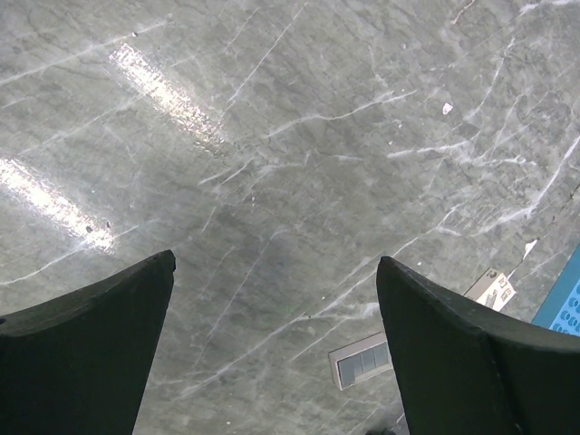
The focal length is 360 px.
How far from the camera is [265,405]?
292 millimetres

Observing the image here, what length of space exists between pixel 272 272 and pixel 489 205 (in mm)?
217

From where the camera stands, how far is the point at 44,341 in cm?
7.1

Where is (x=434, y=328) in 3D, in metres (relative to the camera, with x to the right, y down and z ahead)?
(0.037, 0.028, 0.090)

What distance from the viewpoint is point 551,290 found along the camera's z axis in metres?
0.380

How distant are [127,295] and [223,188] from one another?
150mm

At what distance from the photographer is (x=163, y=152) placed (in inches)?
9.15

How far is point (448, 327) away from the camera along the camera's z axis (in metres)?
0.083

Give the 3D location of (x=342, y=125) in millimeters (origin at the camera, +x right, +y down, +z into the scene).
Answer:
(40, -71, 269)

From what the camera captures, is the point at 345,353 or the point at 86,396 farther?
the point at 345,353

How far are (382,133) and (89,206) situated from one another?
0.715ft

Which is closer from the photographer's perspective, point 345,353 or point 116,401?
point 116,401

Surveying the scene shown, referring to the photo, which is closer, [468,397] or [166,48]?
[468,397]

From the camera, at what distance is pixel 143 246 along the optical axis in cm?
23.9

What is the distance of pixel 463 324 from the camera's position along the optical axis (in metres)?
0.079

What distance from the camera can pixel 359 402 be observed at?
323mm

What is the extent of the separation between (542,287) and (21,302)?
18.38 inches
